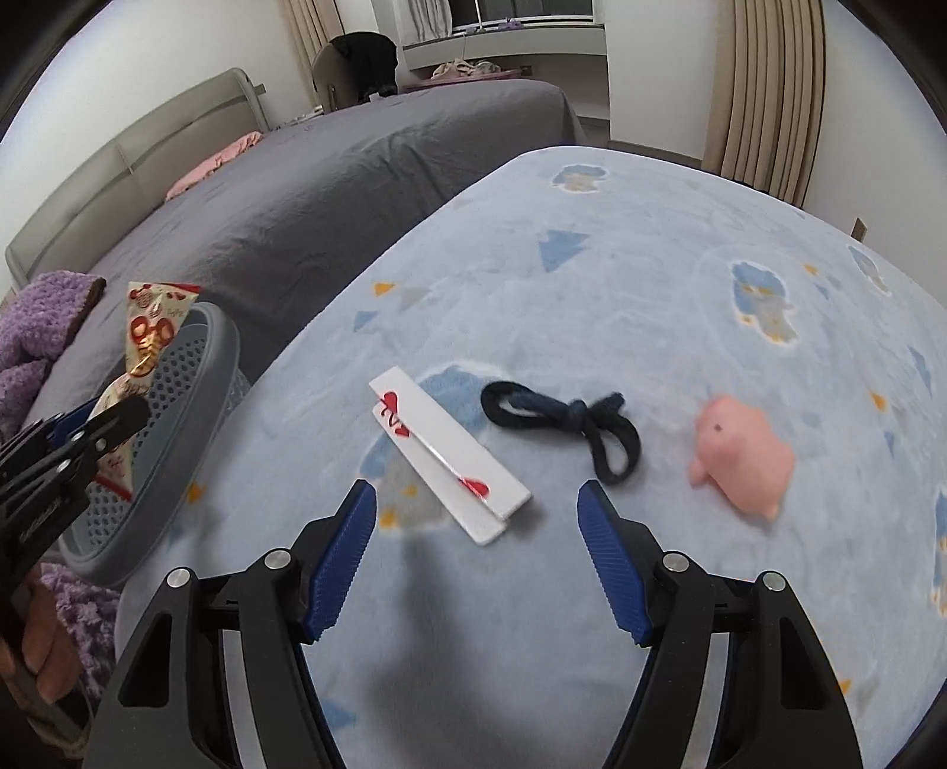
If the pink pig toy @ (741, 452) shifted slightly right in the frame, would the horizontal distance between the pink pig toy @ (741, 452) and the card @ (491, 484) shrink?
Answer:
No
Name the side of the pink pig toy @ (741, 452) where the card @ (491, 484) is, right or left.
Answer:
Left
